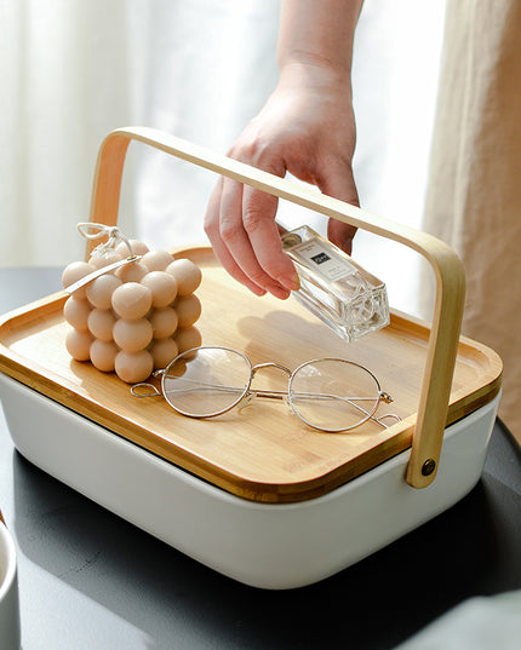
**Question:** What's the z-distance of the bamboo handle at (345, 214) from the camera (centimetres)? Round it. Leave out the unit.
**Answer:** 65

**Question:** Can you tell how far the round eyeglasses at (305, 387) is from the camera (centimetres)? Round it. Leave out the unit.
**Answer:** 74

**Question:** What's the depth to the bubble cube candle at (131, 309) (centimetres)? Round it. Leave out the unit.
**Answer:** 72

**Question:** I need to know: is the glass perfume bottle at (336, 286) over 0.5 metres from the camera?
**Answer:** yes

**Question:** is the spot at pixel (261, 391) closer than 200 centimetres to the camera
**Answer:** yes

